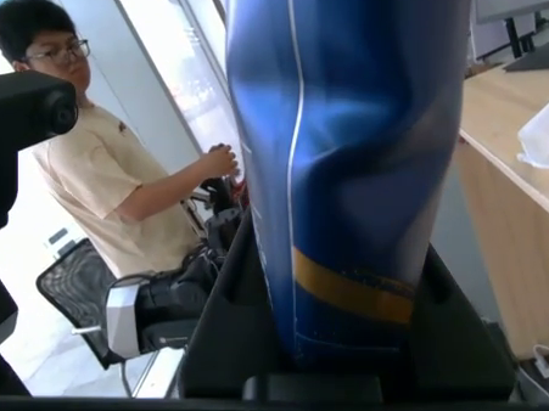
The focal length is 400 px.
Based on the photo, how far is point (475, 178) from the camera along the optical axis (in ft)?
3.609

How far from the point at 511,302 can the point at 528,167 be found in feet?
2.972

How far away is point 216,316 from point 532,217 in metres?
1.273

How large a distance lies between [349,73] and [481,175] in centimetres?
119.9

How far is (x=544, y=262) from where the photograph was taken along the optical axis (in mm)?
1149

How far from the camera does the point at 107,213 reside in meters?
1.185

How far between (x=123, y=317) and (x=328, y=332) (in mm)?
722

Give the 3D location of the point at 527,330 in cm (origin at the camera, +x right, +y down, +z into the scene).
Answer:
(84.0, 41.5, 127.0)

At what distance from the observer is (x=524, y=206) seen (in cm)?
108.9

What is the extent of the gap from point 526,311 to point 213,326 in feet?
4.808

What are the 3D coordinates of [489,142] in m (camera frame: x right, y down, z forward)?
(0.370, -0.108, 0.660)

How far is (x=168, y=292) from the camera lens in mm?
678

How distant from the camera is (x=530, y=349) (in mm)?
1301

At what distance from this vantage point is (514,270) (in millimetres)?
1189

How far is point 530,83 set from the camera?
32.83 inches

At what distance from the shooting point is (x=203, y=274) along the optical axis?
65.1 centimetres

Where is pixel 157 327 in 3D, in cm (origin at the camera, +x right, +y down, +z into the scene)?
(-20.8, 21.9, 72.0)
